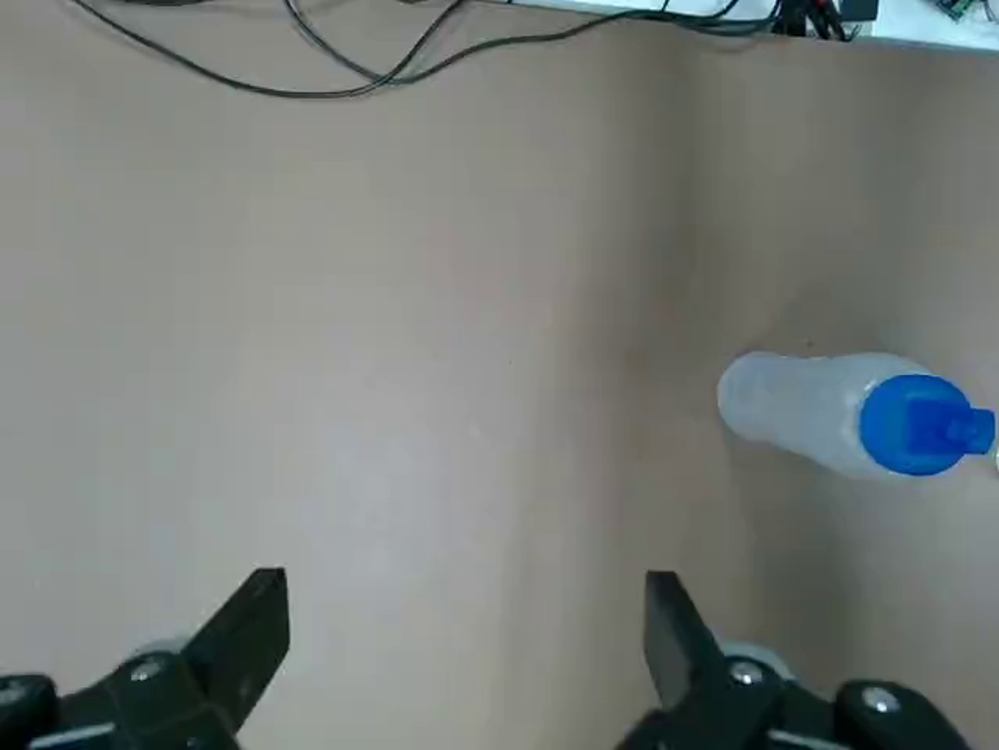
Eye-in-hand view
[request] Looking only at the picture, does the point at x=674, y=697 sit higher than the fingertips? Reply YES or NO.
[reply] NO.
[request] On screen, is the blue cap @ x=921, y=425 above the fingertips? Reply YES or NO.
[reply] YES.
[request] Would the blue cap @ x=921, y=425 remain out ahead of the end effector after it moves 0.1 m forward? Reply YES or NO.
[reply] YES
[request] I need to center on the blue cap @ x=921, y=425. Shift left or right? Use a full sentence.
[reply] The blue cap @ x=921, y=425 is positioned to the gripper's right.
